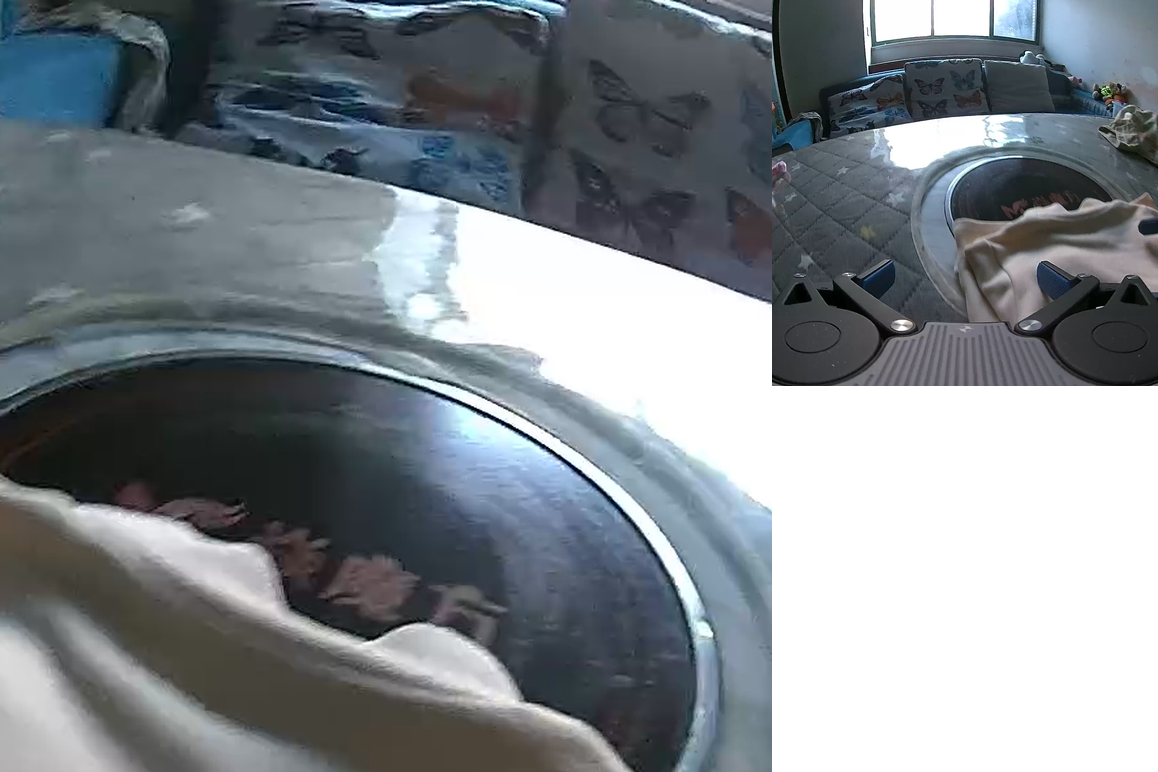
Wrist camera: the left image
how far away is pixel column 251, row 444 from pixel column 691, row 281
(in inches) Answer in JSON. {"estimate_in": 12.7}
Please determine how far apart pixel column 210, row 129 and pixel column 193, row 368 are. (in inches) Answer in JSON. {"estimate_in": 55.9}
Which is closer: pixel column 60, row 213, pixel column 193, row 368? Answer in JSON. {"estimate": "pixel column 193, row 368"}
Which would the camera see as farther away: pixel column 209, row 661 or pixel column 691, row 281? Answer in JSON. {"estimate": "pixel column 691, row 281"}
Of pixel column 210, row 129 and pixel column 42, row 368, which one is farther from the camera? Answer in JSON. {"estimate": "pixel column 210, row 129"}
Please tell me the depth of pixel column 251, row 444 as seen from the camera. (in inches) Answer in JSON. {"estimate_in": 12.4}
